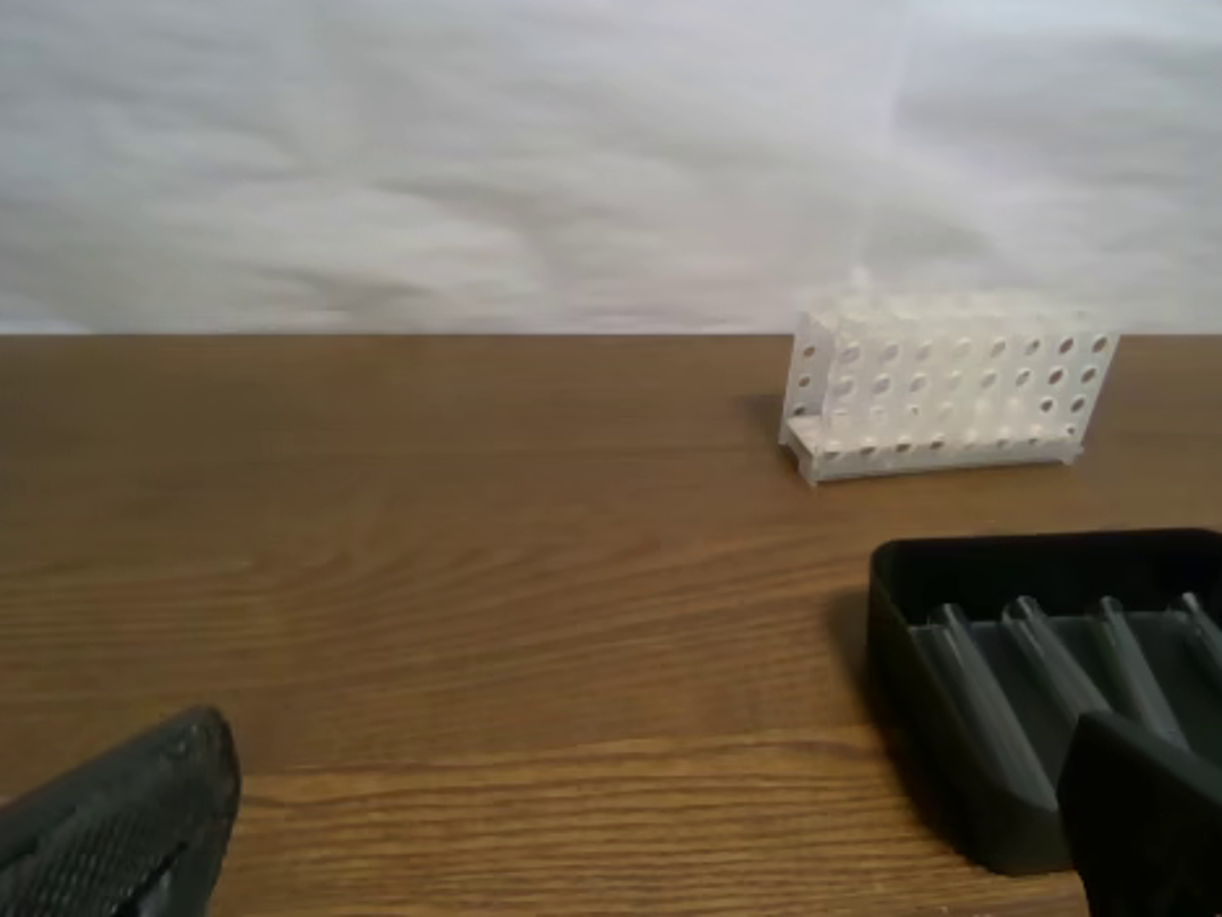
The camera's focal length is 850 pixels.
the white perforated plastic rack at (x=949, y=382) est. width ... 3.9 in
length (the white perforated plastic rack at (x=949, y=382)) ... 7.5 in
